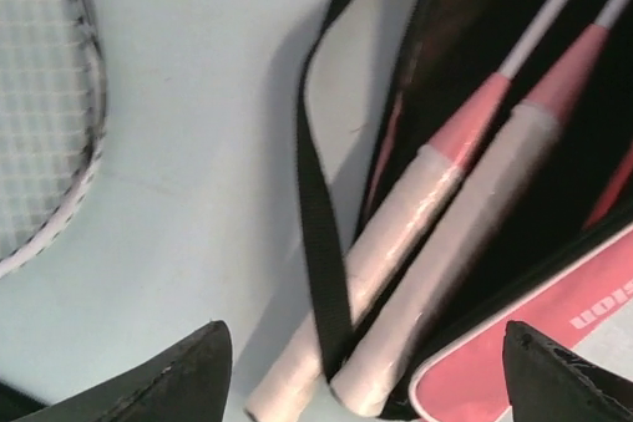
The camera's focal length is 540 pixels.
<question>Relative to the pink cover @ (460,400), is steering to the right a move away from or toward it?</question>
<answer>toward</answer>
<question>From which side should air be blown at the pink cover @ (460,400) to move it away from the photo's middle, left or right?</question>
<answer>left</answer>
